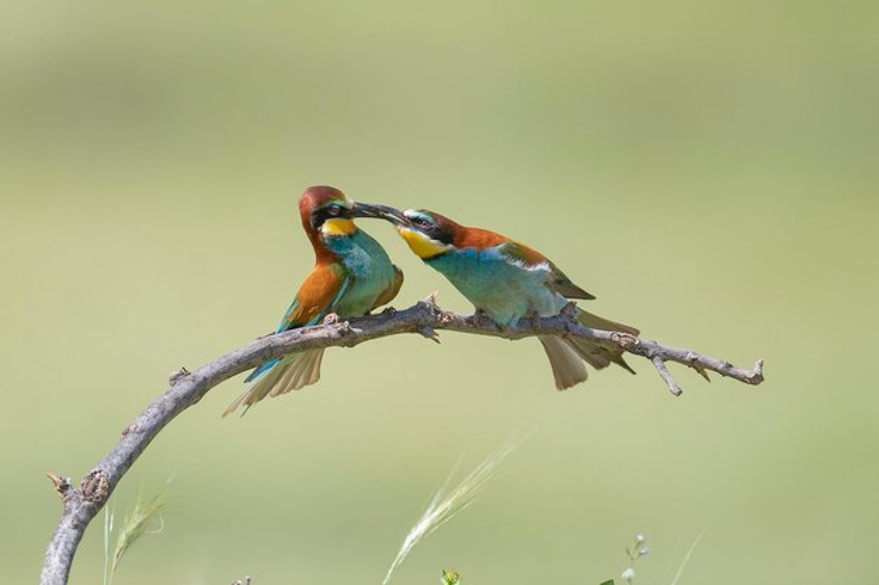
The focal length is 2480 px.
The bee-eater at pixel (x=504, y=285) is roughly 0.06 m across.
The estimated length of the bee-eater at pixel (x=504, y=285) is 0.25 m.
